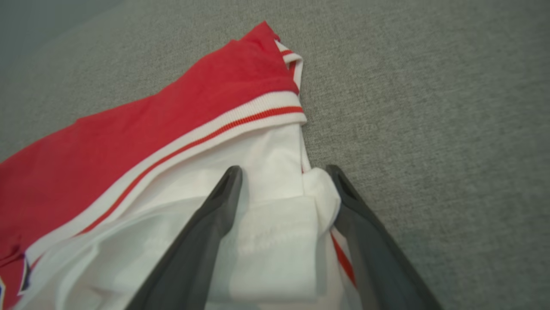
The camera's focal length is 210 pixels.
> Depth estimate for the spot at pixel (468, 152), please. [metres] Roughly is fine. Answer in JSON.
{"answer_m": 0.09}
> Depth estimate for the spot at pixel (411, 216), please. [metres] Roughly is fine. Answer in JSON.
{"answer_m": 0.08}
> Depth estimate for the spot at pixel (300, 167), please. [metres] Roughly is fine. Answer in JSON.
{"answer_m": 0.10}
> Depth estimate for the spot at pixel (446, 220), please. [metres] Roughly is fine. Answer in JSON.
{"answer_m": 0.08}
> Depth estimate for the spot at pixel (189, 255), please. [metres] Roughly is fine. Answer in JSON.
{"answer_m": 0.06}
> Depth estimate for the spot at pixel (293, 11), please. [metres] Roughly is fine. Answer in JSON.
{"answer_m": 0.14}
